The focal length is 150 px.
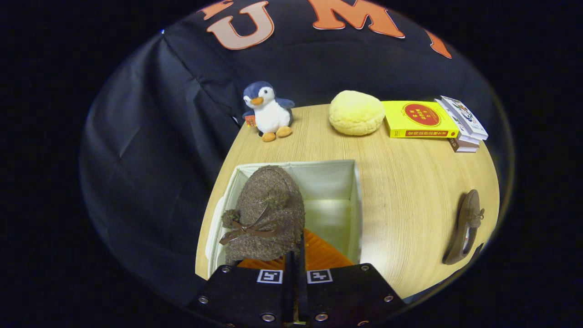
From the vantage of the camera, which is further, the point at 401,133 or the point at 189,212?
the point at 189,212

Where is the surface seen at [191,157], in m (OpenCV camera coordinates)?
(-0.603, -0.080, 0.710)

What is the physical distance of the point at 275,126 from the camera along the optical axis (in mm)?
456

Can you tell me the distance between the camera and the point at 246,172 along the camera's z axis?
0.237m

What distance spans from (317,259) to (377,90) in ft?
2.157

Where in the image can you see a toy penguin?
[268,111]

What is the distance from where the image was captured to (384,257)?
0.219m

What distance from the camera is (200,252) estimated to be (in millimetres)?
332

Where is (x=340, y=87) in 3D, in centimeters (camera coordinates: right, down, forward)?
(18.0, -38.8, 50.5)

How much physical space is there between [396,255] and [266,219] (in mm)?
301

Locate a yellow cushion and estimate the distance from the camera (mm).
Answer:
(356, 112), 333 mm

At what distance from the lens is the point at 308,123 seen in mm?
507

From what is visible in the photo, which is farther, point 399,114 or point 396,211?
point 399,114

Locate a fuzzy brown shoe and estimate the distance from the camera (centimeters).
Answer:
[264,214], 12.2 centimeters

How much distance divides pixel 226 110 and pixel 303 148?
63.5 cm

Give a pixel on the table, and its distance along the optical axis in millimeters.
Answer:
(410, 191), 281 millimeters

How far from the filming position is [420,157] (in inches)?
12.28

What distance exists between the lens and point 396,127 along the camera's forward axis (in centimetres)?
34.4

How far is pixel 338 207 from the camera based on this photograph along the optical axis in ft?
0.995

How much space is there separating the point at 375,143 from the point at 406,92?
1.181 ft

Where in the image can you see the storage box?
(357, 201)

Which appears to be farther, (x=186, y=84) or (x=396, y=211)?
(x=186, y=84)
